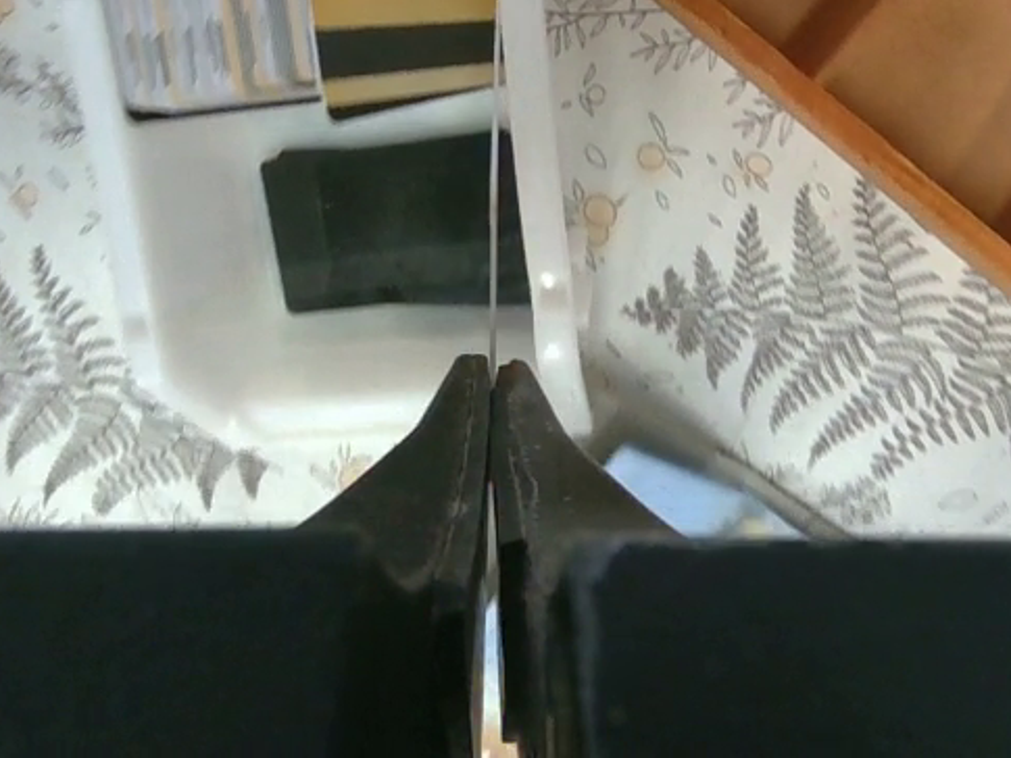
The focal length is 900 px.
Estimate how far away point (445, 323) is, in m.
0.307
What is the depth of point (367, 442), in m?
0.327
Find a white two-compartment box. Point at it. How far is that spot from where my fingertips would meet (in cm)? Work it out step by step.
Where the fingertips would meet: at (493, 379), depth: about 14.9 cm
White two-compartment box: at (278, 373), depth: about 29.2 cm
Ahead = object depth - fingertip depth = 29.2 - 14.9 = 14.3 cm
Right of the fingertips: about -7.1 cm
Down from the fingertips: about 1.6 cm
Straight-line distance = sqrt(ahead^2 + right^2 + down^2) = sqrt(14.3^2 + (-7.1)^2 + 1.6^2) = 16.0 cm
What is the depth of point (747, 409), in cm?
30.5
